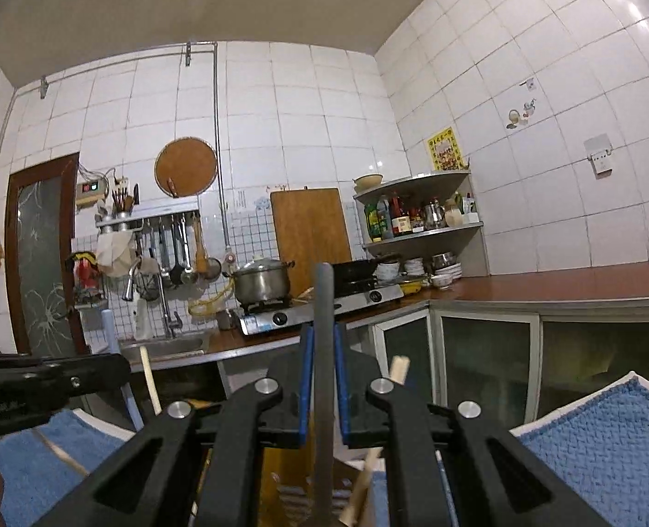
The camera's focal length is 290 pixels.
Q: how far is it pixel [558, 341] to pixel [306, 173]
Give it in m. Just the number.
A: 1.6
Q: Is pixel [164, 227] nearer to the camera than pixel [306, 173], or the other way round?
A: pixel [164, 227]
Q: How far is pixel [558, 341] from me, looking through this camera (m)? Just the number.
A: 0.7
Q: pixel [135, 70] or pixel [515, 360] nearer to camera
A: pixel [515, 360]
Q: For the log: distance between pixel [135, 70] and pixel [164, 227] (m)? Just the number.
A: 1.2
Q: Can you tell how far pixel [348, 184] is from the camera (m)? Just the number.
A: 1.8
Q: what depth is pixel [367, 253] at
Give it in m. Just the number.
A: 1.8
